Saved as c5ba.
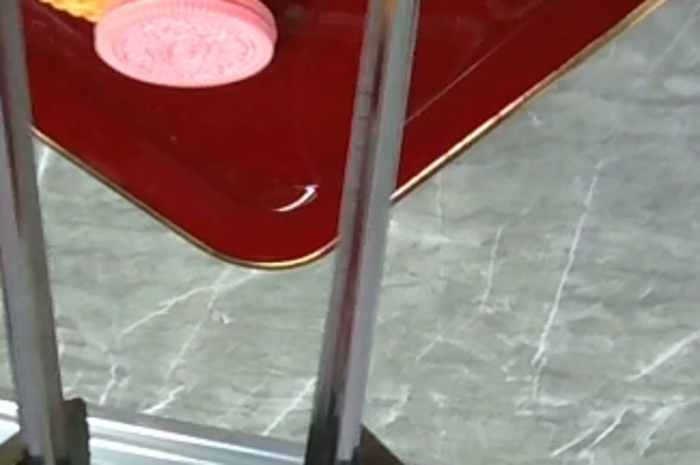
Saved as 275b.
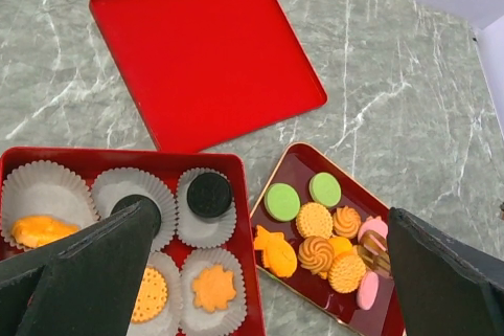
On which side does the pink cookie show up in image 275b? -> Right
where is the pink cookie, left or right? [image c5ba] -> Left
